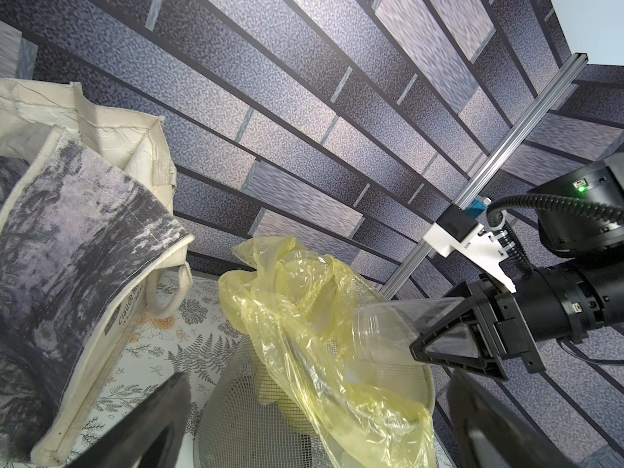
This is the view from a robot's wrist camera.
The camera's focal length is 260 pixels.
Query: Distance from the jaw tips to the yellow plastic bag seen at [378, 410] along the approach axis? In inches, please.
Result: 2.8 in
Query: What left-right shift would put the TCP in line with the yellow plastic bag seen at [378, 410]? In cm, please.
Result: right by 5.2 cm
